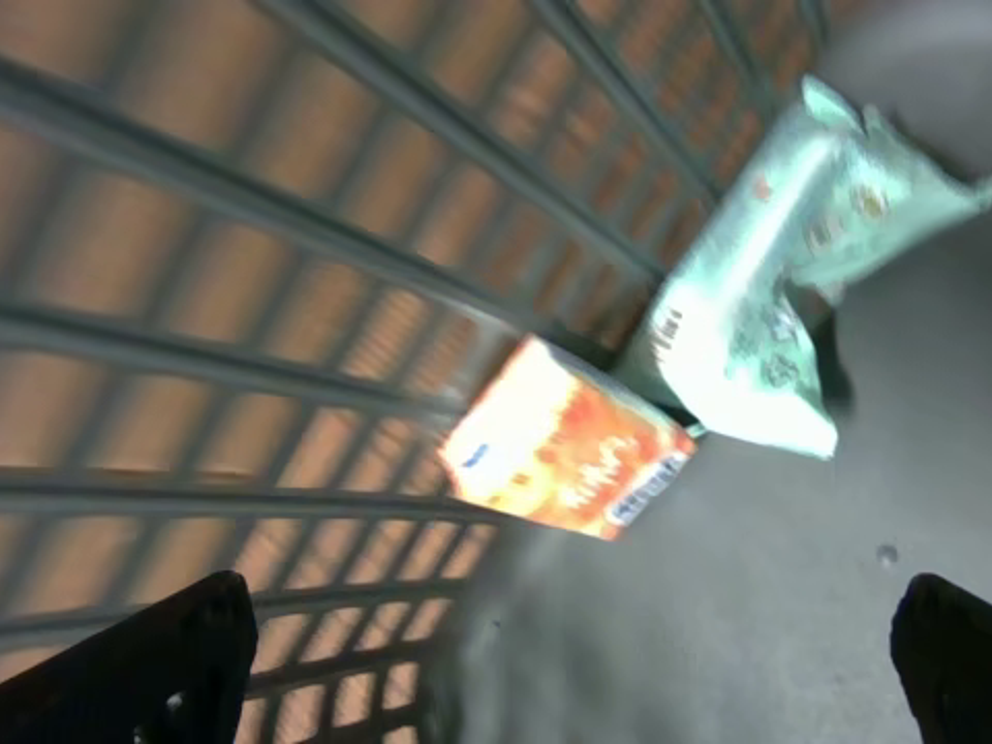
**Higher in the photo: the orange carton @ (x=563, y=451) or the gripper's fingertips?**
the orange carton @ (x=563, y=451)

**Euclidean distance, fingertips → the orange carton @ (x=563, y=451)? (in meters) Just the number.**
0.109

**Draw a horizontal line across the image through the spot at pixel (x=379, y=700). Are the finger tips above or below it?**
above

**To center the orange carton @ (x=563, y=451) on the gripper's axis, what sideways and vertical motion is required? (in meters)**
0.002 left, 0.039 down

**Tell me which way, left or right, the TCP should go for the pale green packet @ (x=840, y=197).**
right

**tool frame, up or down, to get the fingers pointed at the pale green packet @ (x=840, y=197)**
up

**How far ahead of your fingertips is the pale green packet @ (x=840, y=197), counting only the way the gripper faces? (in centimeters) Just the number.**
13.4

